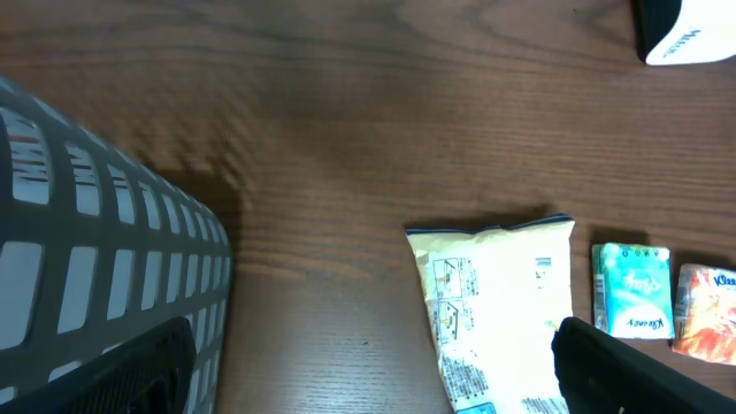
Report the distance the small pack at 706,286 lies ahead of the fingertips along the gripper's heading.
16.7 cm
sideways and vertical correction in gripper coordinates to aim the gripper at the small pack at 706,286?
26.8 cm right / 11.4 cm down
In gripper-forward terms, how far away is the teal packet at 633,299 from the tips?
16.0 cm
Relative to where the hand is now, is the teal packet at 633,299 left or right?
right
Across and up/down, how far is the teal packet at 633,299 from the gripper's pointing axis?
20.7 cm right / 12.1 cm down
